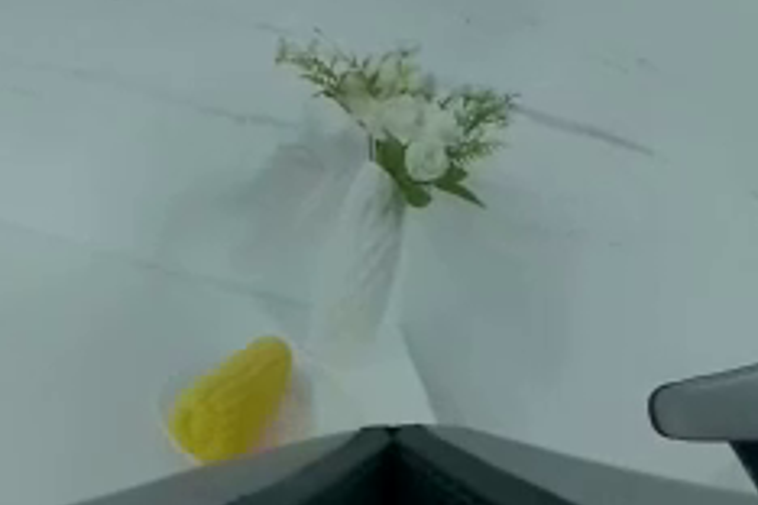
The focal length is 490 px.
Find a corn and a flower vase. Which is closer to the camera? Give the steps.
Corn: at (221, 415), depth ≈ 29.1 cm
Flower vase: at (357, 260), depth ≈ 45.8 cm
Comparison: 29.1 < 45.8
Closer: corn
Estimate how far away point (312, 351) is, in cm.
48.5
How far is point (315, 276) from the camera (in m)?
0.615
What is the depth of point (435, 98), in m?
0.441
